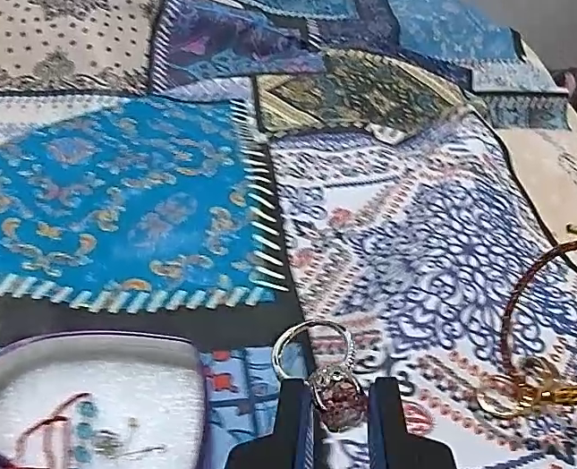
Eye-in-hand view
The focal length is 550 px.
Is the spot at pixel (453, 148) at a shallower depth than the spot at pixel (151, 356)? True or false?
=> False.
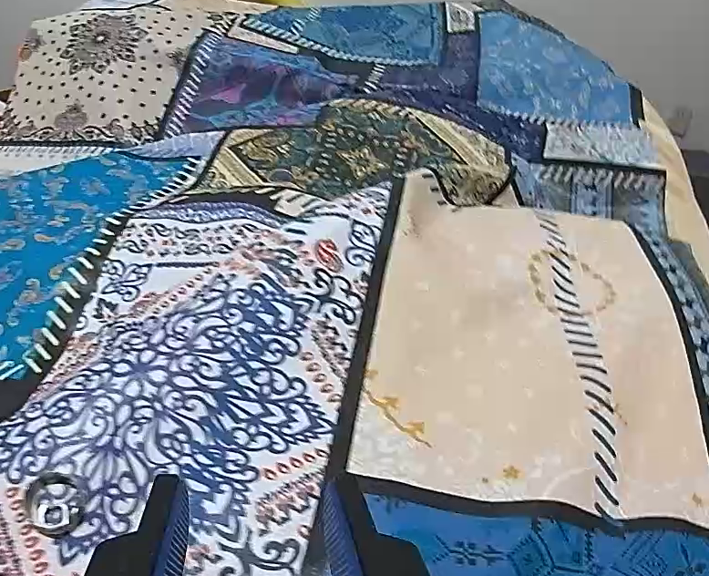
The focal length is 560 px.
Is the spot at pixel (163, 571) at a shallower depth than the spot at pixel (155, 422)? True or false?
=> True.
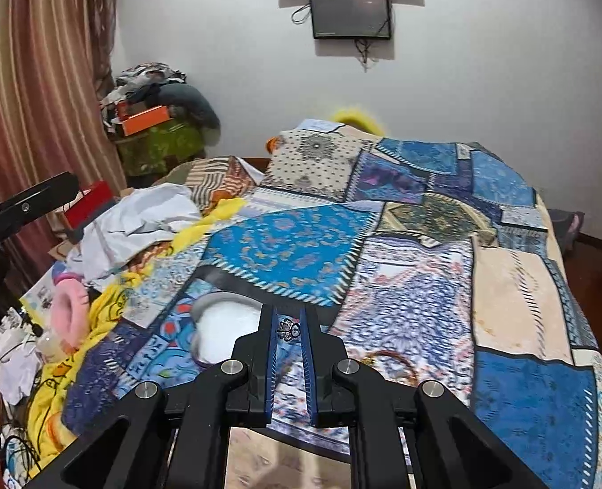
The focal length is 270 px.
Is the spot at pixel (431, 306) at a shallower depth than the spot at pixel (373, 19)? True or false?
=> True.
